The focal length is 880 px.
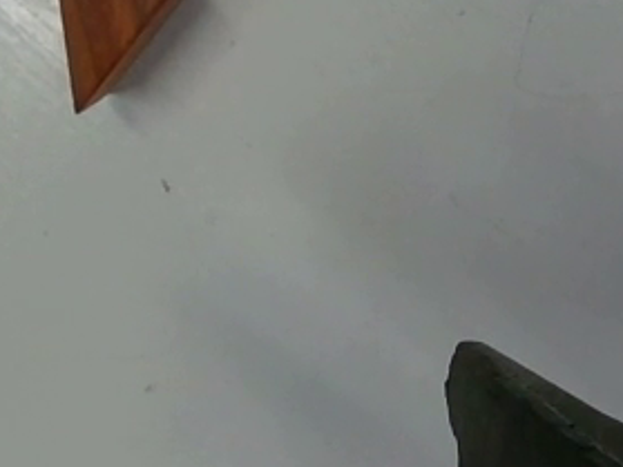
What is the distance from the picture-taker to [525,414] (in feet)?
0.37

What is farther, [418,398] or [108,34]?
[418,398]

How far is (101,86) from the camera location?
22.4 centimetres

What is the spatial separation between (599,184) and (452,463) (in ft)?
0.32

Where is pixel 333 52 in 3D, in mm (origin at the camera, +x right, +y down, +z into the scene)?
(6, -49, 243)

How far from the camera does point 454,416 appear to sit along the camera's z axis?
14.9 cm

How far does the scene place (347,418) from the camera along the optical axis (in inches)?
11.02

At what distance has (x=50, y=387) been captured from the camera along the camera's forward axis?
11.19 inches

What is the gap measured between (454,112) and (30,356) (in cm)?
15.4

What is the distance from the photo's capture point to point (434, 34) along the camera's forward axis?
0.24 meters

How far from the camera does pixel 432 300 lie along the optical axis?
26.5cm

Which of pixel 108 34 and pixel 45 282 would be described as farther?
pixel 45 282

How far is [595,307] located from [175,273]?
0.406ft

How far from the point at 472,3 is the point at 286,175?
6.8 cm

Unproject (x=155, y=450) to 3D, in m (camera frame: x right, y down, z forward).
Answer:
(-0.052, 0.072, 0.289)

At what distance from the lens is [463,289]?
0.26 m

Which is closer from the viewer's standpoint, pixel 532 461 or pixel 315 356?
pixel 532 461

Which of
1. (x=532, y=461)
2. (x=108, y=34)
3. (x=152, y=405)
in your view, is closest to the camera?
(x=532, y=461)

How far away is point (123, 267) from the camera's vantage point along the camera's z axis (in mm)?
268

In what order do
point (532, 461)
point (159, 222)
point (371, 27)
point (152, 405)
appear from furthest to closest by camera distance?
1. point (152, 405)
2. point (159, 222)
3. point (371, 27)
4. point (532, 461)

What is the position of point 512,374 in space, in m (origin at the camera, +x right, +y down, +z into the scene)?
(0.029, 0.020, 0.129)

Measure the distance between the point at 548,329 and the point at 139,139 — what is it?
13.2 centimetres

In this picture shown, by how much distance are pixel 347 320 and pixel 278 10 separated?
9.4cm
